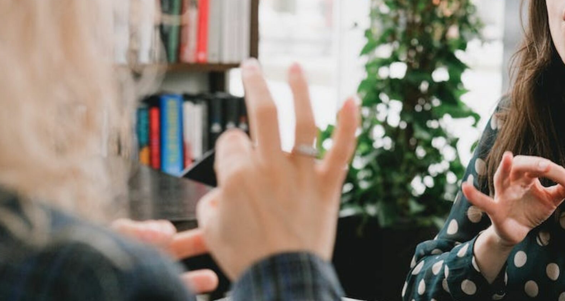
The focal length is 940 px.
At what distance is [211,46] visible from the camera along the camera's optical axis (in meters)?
3.80

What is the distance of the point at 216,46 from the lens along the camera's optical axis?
12.5 feet

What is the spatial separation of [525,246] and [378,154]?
1872 mm

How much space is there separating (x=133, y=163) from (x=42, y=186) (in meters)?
2.36

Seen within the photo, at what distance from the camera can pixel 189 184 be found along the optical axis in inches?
101

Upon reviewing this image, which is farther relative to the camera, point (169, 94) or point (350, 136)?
point (169, 94)

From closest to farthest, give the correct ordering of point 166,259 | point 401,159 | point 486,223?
point 166,259
point 486,223
point 401,159

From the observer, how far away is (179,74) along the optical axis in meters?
4.01

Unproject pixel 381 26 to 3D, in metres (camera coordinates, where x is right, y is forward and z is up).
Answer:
(0.39, 3.65, 0.48)

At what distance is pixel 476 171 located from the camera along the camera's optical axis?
1.80 m

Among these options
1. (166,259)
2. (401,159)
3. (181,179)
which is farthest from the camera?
(401,159)

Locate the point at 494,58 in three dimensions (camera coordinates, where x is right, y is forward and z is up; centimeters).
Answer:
(109, 483, 48)

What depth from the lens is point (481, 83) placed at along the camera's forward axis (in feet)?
15.6

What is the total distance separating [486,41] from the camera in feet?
11.7

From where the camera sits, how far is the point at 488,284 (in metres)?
1.58

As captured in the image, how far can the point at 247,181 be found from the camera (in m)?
0.72

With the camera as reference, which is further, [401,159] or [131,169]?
[401,159]

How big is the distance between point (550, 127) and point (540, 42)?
0.19 m

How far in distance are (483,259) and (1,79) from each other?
1.12m

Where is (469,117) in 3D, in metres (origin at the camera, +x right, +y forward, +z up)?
(0.69, 3.47, 0.12)

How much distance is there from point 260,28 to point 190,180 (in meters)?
1.94

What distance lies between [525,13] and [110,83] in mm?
1556

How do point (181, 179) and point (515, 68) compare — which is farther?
point (181, 179)
